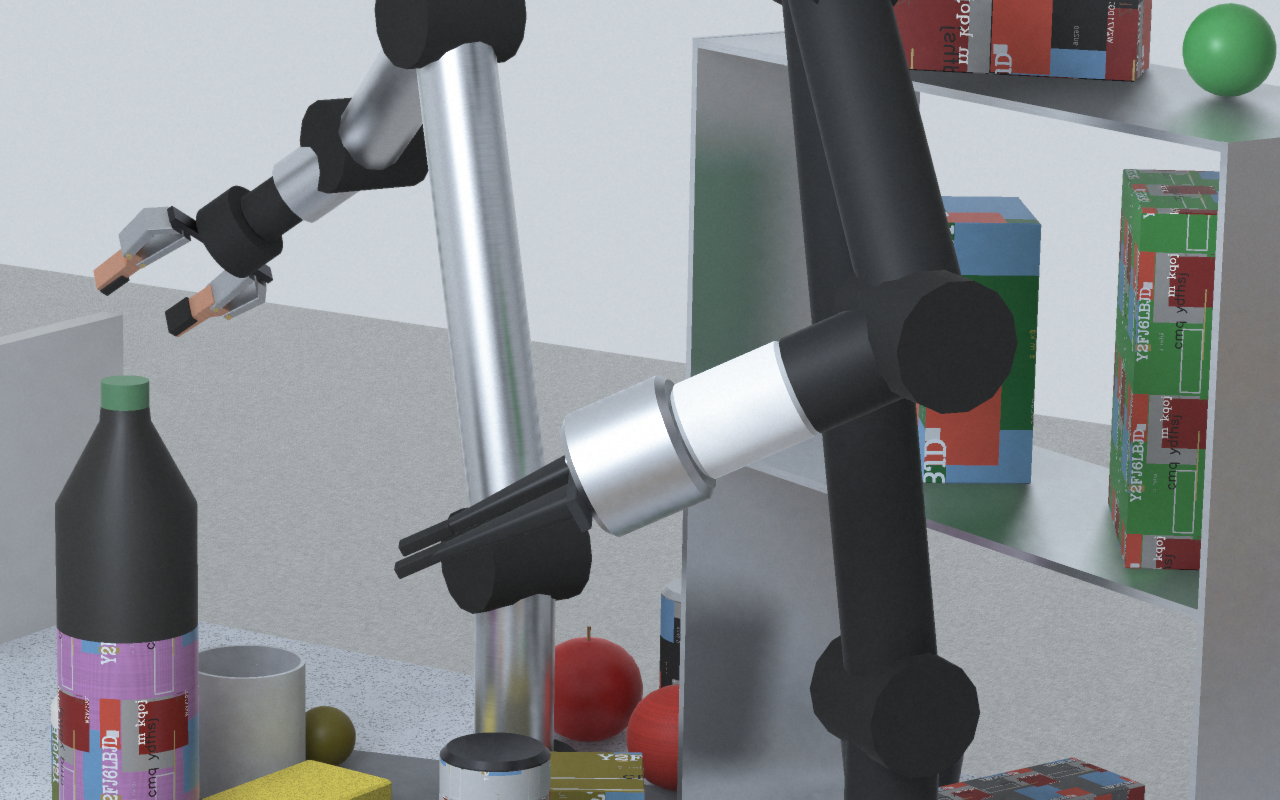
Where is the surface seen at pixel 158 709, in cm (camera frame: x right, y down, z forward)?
(-29.8, 19.2, 243.4)

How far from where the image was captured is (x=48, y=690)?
2.851 meters

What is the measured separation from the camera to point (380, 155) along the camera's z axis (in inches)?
112.30

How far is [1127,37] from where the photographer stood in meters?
2.296

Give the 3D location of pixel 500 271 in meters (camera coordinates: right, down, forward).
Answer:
(-0.091, -0.084, 2.555)

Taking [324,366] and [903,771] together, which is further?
[324,366]

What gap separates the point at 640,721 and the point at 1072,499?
39.5 centimetres

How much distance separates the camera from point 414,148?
9.542 feet

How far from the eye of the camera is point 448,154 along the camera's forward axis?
255.4 cm

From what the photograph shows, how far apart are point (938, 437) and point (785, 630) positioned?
9.58 inches

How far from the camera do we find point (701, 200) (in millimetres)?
2483

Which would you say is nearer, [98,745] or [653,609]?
[98,745]

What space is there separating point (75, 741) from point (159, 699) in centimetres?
6.1

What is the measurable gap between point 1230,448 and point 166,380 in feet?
18.143

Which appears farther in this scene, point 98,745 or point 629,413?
point 98,745

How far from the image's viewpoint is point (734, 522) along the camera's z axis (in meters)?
2.548

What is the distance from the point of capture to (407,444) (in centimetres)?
702.7

